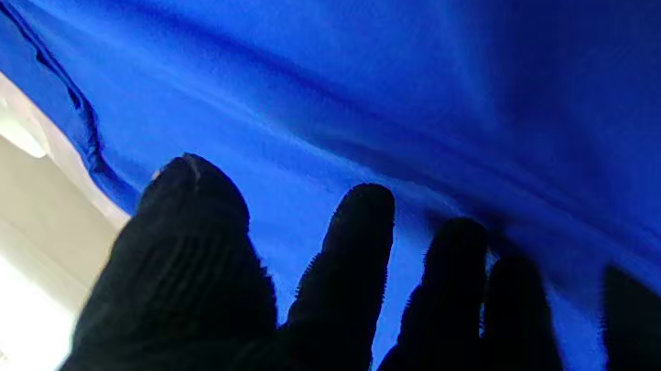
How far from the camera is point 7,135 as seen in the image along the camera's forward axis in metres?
0.619

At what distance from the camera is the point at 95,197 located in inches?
23.32

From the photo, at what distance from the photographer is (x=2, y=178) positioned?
1.955 ft

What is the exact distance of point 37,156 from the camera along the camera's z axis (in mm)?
619

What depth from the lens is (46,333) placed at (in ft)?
1.699

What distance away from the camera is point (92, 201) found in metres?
0.604

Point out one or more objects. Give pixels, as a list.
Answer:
- cloth [430,39]

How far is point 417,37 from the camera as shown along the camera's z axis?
0.459ft
